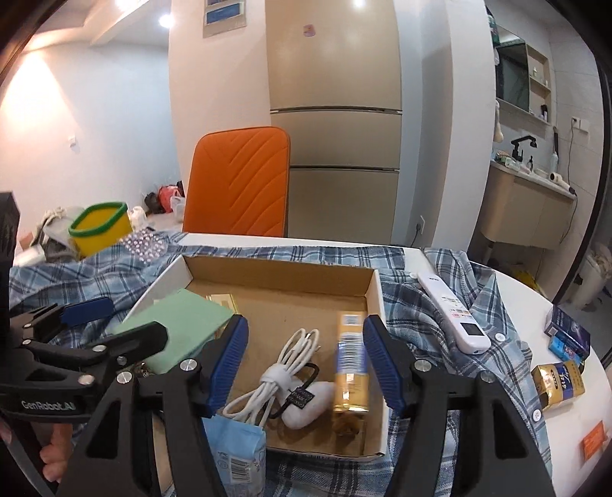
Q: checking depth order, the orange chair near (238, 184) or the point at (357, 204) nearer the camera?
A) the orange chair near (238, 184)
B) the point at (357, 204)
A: A) the orange chair near (238, 184)
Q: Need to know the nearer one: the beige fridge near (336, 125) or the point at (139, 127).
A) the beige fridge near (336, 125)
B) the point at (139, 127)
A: A) the beige fridge near (336, 125)
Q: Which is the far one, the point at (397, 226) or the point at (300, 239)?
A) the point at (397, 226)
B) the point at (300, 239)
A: A) the point at (397, 226)
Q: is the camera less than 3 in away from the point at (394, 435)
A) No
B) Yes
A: A) No
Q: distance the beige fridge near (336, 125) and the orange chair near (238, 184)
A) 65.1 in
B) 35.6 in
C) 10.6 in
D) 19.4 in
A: D) 19.4 in
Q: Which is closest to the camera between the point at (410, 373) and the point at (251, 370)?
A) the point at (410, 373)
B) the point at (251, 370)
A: A) the point at (410, 373)
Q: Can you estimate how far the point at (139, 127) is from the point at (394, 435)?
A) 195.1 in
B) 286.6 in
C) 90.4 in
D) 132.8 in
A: D) 132.8 in
